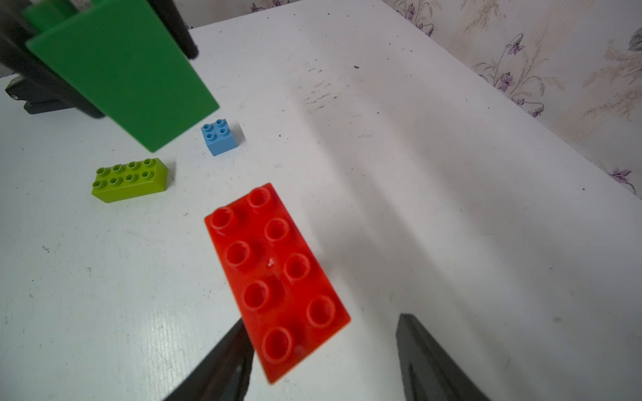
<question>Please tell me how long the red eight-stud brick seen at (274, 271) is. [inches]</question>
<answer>approximately 2.4in</answer>
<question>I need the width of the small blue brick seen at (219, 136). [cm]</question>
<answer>approximately 3.3cm</answer>
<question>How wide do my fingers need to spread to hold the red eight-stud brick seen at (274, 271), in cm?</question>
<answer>approximately 3.1cm</answer>
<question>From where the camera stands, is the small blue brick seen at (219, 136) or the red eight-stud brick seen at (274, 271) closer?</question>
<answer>the red eight-stud brick</answer>
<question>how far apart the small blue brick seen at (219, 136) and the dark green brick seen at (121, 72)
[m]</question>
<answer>approximately 0.218m</answer>
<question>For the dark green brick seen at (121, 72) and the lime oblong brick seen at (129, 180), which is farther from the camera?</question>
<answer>the lime oblong brick</answer>
